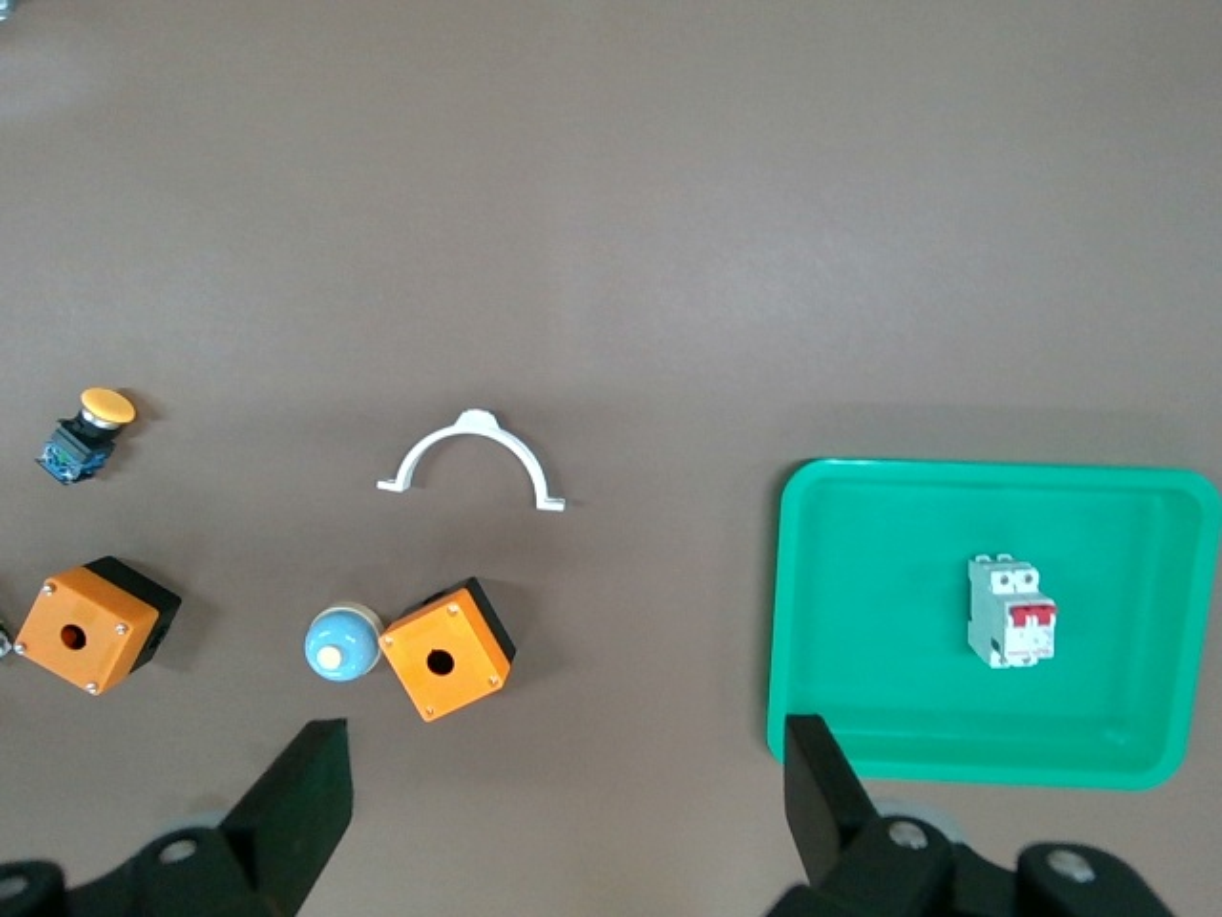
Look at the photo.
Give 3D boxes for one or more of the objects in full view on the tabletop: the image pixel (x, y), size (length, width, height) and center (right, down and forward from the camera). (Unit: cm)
orange box: [449, 652]; [8.6, 8.3, 6.3]; [-12.7, 14.7, 60.0] cm
white plastic arch handle: [482, 423]; [14.5, 7.2, 2.1]; [-10.9, -0.2, 59.6] cm
blue round object: [340, 644]; [5.8, 5.6, 4.0]; [-22.0, 15.0, 61.8] cm

